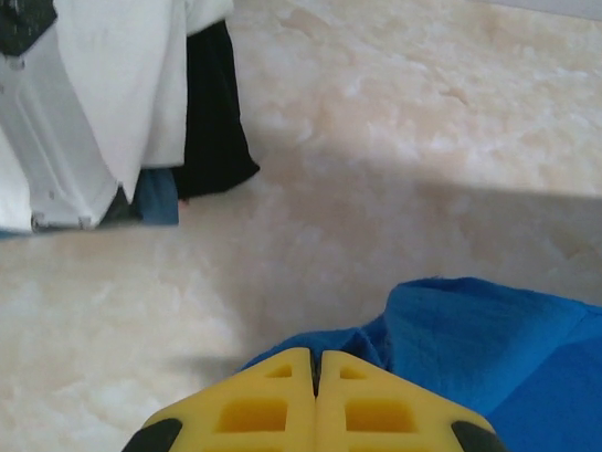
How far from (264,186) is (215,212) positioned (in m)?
0.043

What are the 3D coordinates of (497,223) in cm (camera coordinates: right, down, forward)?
(16.8, -0.2, 36.5)

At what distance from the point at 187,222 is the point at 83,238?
73 millimetres

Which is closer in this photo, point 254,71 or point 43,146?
point 43,146

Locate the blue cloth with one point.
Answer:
(541, 357)

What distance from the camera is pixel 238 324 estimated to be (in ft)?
1.035

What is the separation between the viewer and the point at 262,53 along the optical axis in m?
0.375

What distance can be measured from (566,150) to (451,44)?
0.483 feet

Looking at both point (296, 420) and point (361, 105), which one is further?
point (361, 105)

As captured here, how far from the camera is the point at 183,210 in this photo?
0.331 meters

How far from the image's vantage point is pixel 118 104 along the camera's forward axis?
0.759 ft

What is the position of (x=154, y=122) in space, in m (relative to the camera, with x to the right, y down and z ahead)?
(-0.083, -0.059, 0.248)

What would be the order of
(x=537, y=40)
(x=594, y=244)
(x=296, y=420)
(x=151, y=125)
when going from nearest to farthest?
(x=296, y=420), (x=151, y=125), (x=594, y=244), (x=537, y=40)

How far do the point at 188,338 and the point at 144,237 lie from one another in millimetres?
81

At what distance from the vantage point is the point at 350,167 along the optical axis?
0.359 m

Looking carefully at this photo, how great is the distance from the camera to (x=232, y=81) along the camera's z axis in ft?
1.147

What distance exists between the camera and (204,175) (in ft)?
1.014

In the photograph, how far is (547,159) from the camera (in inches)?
15.33
